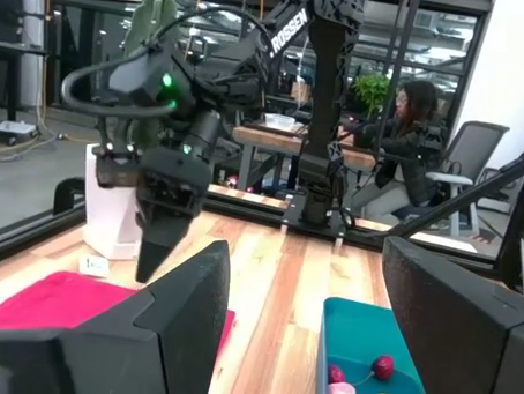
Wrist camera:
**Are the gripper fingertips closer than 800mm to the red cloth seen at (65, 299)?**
yes

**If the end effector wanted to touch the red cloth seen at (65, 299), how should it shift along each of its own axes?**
238mm to the left, 199mm down, 246mm forward

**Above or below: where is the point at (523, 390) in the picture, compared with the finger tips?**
below

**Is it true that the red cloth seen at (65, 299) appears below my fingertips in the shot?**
yes

